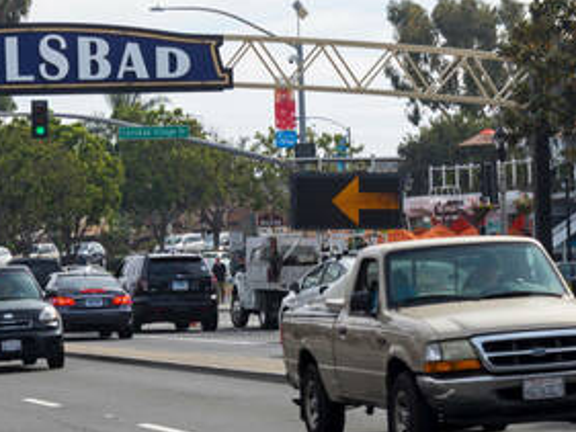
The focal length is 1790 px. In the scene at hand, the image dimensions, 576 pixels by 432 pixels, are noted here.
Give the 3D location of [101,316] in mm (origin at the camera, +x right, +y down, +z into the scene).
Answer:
(-4026, 2167, 38454)

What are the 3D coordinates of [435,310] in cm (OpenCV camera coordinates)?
(114, 73, 1384)

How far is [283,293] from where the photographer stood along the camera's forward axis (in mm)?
42492

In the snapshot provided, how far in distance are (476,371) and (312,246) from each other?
3014 cm

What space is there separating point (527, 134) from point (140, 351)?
950 cm

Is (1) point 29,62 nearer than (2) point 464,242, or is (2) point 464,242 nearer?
(2) point 464,242

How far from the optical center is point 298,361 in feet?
53.1

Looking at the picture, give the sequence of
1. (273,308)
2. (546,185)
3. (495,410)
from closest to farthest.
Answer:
(495,410), (546,185), (273,308)

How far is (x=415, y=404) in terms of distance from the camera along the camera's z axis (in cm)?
1337

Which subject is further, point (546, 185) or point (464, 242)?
point (546, 185)

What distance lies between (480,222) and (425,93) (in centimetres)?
1211

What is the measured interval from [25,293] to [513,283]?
15.8m

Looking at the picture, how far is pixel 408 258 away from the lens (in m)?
14.6

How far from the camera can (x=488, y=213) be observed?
1947 inches

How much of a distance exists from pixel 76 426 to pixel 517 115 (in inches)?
794

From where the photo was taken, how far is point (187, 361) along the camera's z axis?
27.9 metres

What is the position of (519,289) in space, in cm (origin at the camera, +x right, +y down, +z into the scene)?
(186, 59, 1434)

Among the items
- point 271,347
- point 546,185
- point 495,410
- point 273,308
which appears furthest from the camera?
point 273,308

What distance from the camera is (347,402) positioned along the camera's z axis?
15.1m

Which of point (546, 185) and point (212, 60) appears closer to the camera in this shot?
point (546, 185)

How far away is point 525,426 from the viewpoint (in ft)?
54.0

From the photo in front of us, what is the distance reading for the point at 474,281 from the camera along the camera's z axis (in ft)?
47.1

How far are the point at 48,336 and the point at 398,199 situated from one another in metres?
7.06
